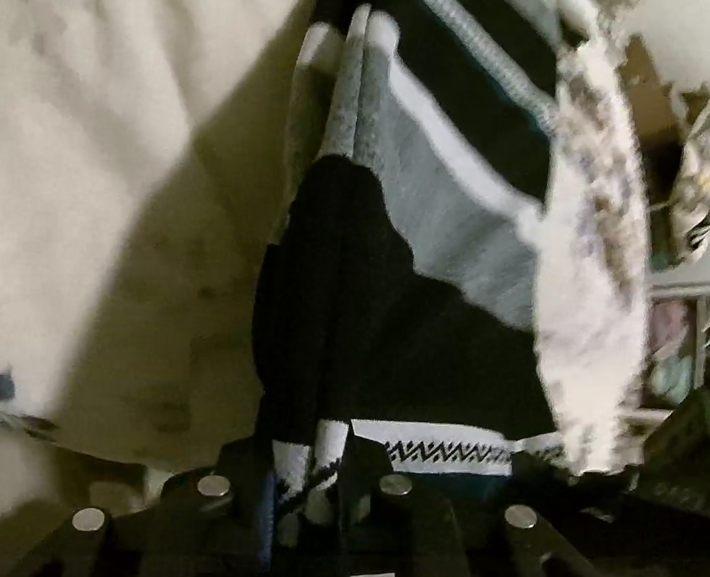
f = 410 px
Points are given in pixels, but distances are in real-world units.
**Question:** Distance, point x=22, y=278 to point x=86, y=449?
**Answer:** The distance of point x=22, y=278 from point x=86, y=449 is about 8.7cm.

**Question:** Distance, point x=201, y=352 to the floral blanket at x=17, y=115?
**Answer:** The distance of point x=201, y=352 from the floral blanket at x=17, y=115 is about 14.5cm.

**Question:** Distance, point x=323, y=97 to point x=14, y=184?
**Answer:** The distance of point x=323, y=97 from point x=14, y=184 is about 14.1cm.

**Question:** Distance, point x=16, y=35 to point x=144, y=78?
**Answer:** The distance of point x=16, y=35 from point x=144, y=78 is about 7.3cm.

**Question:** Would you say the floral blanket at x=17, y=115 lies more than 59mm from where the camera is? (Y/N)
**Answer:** Y

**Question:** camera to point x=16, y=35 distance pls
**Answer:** The distance from the camera to point x=16, y=35 is 11.1cm.

